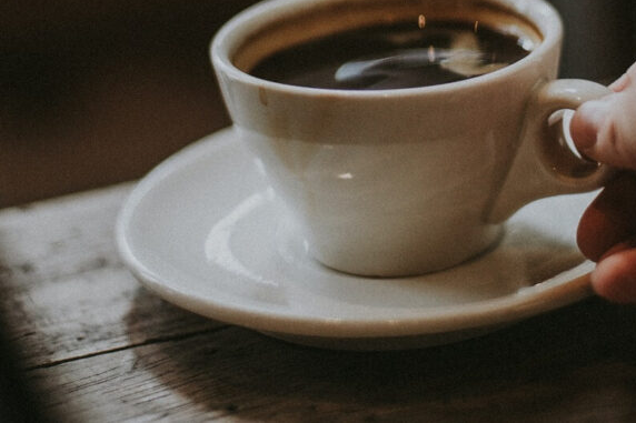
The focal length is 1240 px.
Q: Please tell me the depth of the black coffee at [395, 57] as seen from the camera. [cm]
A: 35.1
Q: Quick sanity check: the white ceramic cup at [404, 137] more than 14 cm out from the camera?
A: yes
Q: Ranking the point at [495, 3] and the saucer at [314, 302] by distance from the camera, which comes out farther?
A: point at [495, 3]
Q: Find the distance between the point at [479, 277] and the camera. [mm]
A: 318
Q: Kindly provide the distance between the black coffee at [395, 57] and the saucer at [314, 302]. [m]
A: 0.081
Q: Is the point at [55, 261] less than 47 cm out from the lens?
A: yes
